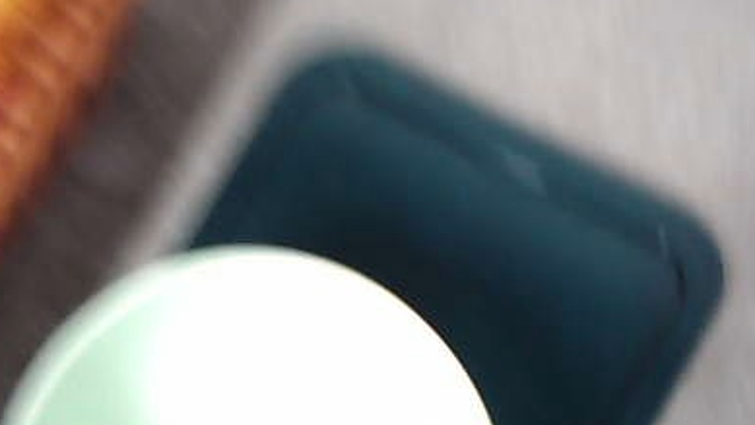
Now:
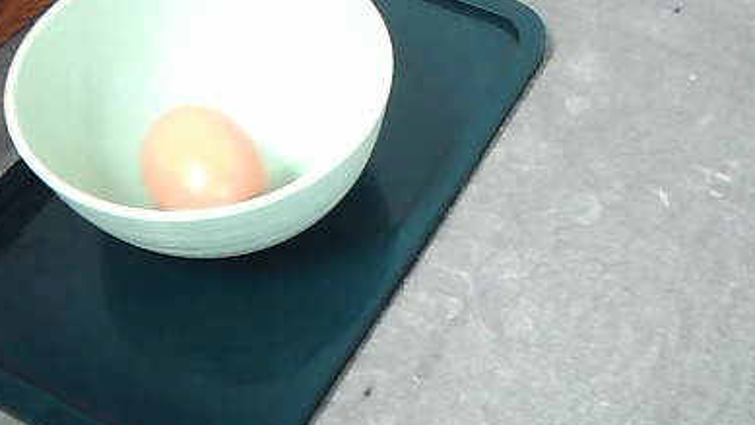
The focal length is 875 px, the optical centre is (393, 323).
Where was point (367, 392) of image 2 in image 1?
out of view
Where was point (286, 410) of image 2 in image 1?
out of view
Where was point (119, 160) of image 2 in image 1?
out of view
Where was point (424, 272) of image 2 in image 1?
out of view
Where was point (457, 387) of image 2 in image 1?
out of view
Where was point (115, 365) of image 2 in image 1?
out of view
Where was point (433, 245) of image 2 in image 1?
out of view
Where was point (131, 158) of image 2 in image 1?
out of view
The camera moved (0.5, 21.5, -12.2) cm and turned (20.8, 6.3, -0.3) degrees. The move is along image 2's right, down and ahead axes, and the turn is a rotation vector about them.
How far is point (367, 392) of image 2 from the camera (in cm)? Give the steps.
Match in image 1: out of view, so can't triangulate
Estimated depth ≈ 31.1 cm
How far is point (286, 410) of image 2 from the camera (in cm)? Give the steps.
Match in image 1: out of view, so can't triangulate
Estimated depth ≈ 29.9 cm
